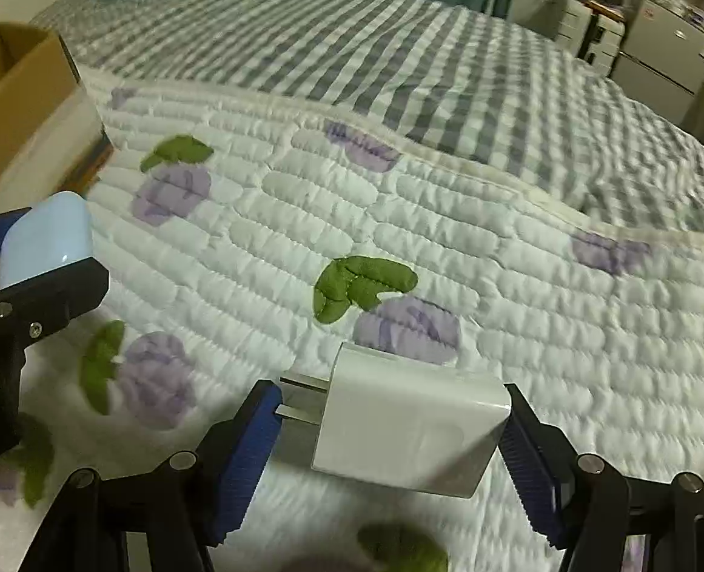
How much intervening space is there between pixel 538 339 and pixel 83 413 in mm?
220

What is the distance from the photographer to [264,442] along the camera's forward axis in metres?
0.097

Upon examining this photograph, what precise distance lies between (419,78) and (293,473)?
0.234 meters

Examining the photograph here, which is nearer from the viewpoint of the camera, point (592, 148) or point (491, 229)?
point (491, 229)

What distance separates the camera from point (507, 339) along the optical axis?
0.508 feet

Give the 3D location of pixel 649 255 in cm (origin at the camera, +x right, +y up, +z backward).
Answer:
(14.6, 1.6, -14.2)

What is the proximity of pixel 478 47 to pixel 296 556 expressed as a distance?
359mm

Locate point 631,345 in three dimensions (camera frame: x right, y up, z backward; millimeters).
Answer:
(123, -26, -130)

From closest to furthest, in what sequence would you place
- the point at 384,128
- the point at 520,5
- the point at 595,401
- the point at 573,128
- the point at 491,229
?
the point at 595,401
the point at 491,229
the point at 384,128
the point at 573,128
the point at 520,5

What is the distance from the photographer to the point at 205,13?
1.070 feet

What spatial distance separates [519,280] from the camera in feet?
0.531

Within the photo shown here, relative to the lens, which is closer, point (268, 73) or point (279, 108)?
point (279, 108)

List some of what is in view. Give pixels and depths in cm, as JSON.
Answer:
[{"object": "stiff white plug-in charger", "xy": [409, 422], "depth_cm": 9.7}]

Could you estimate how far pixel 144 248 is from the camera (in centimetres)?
17.2

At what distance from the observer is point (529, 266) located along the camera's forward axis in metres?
0.162

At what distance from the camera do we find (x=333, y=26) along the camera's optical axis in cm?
26.3

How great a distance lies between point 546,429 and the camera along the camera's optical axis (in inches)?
3.31

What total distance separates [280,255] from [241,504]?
0.116 meters
